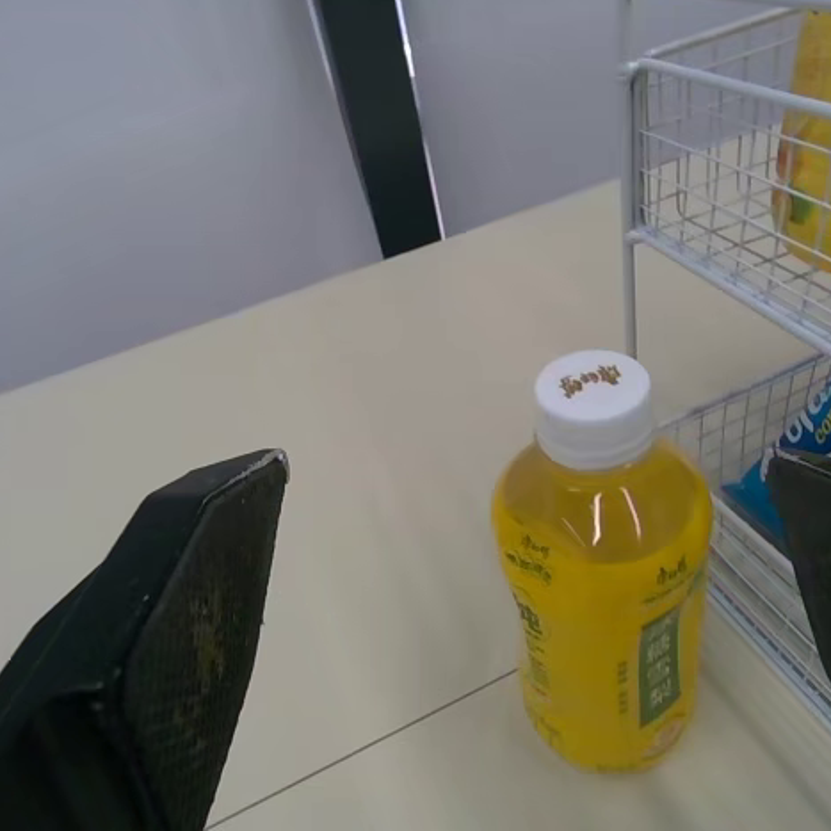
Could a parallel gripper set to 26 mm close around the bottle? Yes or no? No
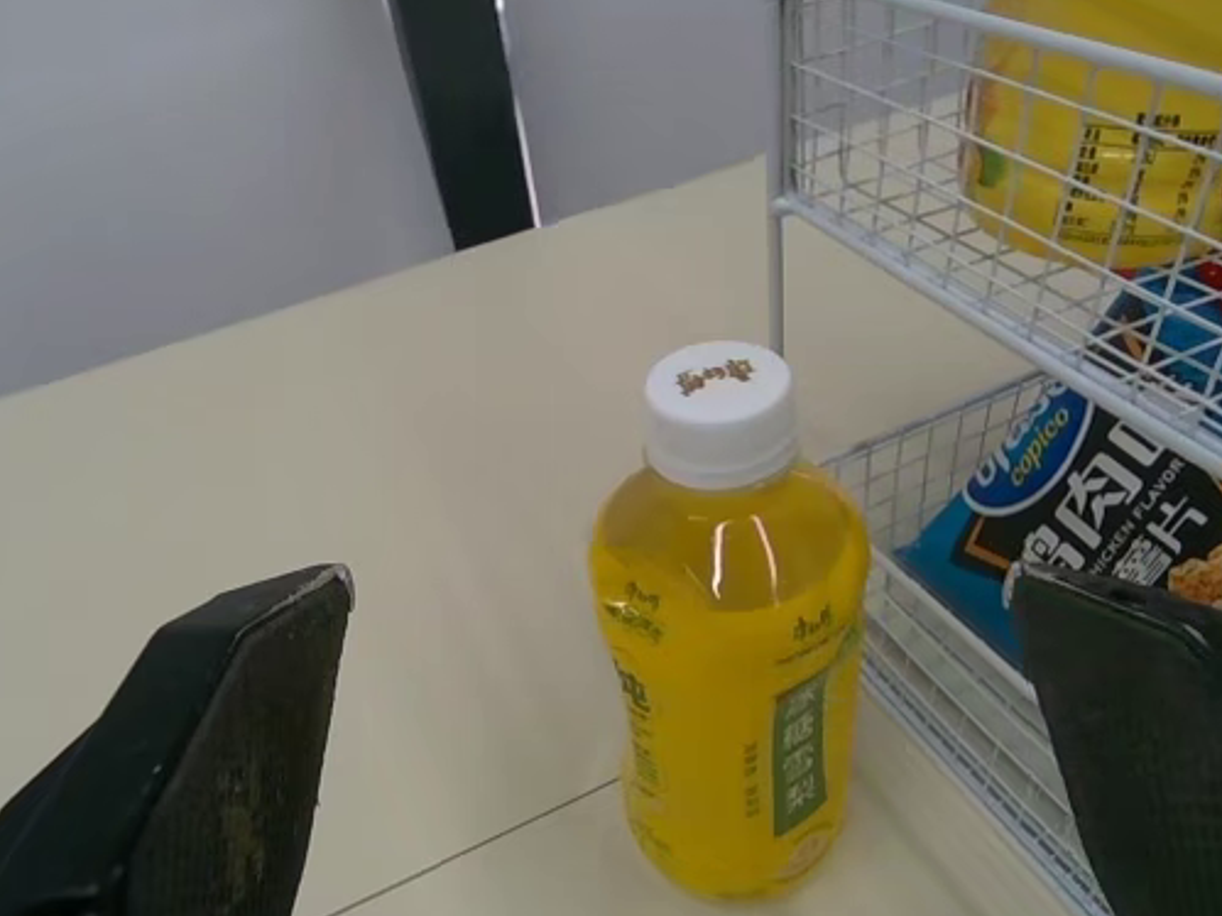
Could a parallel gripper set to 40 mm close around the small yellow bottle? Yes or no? No
